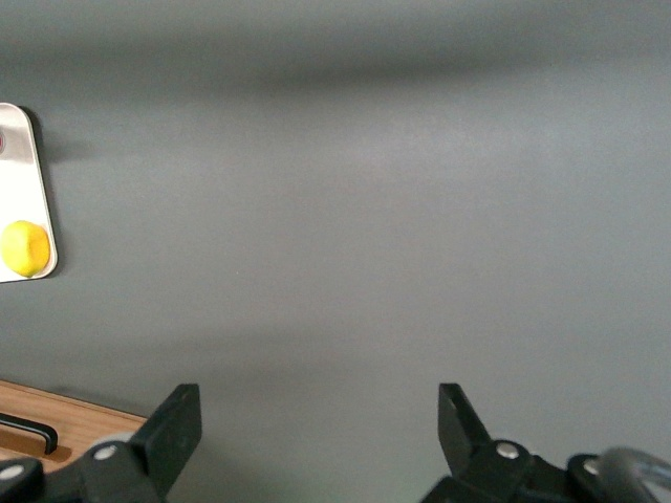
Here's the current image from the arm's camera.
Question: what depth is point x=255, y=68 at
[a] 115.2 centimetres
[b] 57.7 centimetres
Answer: [b] 57.7 centimetres

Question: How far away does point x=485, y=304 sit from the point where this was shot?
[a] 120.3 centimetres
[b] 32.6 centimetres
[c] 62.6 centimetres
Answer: [c] 62.6 centimetres

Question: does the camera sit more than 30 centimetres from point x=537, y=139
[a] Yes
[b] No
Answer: [a] Yes

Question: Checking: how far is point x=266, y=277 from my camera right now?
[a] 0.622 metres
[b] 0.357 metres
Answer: [a] 0.622 metres

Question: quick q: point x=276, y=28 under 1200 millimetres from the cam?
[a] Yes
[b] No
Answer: [a] Yes

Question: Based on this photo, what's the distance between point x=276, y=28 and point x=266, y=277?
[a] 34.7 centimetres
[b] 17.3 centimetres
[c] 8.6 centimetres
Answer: [a] 34.7 centimetres

